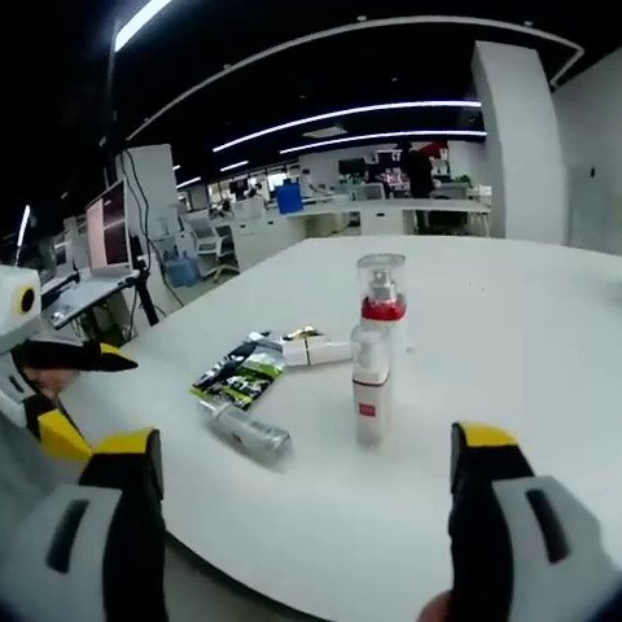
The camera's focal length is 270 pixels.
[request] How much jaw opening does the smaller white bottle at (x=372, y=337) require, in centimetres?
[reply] 2.9 cm
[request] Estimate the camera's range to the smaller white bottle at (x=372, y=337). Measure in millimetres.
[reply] 202 mm
